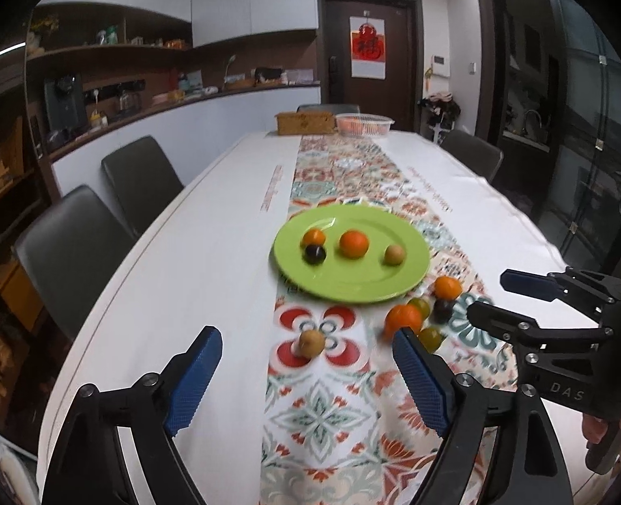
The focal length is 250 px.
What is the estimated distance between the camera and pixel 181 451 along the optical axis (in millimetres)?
145

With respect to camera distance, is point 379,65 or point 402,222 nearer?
point 402,222

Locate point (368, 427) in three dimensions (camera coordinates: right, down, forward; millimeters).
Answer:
(50, 148, 170)

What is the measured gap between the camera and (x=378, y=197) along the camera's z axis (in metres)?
0.494

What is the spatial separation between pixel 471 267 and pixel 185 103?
5.790 feet

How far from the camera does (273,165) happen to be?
2.232 ft

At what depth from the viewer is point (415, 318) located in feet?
0.728

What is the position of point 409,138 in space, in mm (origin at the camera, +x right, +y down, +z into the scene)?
(466, -539, 1019)

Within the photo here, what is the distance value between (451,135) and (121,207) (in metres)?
1.386

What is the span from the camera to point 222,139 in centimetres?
186.6

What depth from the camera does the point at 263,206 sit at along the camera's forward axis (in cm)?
48.1

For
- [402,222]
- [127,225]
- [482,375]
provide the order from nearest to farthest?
1. [482,375]
2. [402,222]
3. [127,225]

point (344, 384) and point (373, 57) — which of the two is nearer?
point (344, 384)

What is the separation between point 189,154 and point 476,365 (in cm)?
168.4

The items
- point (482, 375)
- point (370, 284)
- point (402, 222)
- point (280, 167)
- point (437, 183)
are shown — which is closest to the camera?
point (482, 375)

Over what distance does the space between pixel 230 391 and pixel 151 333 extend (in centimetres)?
13.2

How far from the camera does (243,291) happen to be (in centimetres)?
30.2

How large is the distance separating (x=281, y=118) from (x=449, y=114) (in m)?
1.607

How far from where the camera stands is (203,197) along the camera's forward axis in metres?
0.538

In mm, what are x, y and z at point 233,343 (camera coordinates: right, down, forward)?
(-82, 96, 243)

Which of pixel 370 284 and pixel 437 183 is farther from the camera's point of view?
pixel 437 183

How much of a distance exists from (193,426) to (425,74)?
2.646 meters

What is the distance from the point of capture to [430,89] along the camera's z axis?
178.3 centimetres
